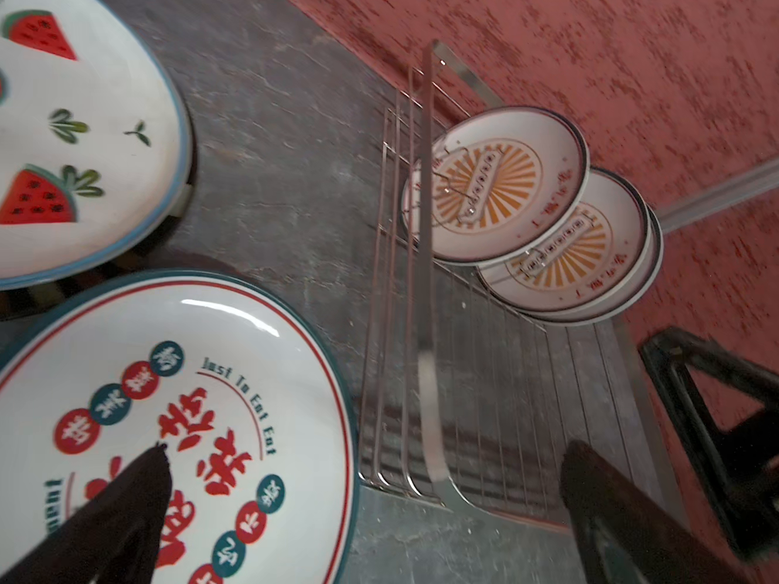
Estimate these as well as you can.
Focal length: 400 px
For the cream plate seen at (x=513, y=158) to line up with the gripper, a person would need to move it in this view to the left.
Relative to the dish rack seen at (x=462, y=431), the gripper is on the left.
